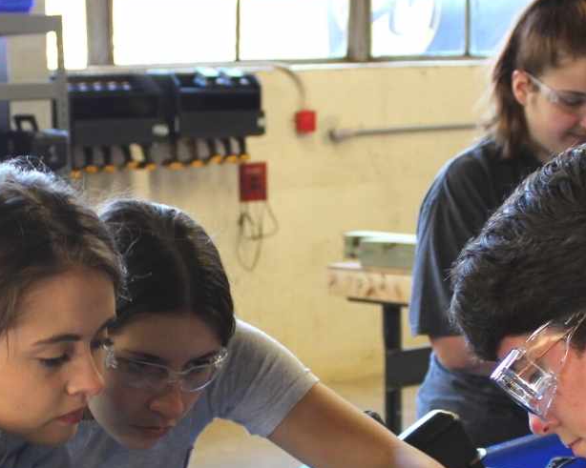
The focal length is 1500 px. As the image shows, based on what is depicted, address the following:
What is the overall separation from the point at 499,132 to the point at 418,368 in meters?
1.38

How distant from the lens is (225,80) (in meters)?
5.89

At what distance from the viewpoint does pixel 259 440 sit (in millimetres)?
5713

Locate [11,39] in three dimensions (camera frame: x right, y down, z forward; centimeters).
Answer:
(-98, -67, 536)

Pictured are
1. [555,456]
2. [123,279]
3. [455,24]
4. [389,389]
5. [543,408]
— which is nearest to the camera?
[543,408]

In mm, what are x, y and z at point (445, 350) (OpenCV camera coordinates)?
(255, 195, 2506)

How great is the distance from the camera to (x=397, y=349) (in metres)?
4.06

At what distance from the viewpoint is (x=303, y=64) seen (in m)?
6.63

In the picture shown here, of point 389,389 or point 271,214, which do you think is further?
point 271,214

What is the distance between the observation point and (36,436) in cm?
150

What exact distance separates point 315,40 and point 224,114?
1.03 meters

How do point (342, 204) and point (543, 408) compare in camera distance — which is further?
point (342, 204)

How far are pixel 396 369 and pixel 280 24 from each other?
3.05m

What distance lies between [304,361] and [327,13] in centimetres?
155

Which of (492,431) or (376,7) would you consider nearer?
(492,431)

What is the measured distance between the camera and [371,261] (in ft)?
13.9

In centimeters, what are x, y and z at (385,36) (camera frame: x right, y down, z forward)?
(43, -91, 699)

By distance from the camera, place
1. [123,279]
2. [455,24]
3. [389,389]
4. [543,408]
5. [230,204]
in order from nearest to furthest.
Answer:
1. [543,408]
2. [123,279]
3. [389,389]
4. [230,204]
5. [455,24]

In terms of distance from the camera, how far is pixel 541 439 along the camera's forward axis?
7.37 feet

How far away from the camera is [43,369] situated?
1.46 m

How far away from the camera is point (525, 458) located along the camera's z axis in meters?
2.24

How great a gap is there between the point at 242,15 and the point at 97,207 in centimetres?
484

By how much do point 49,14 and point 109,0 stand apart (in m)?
1.12
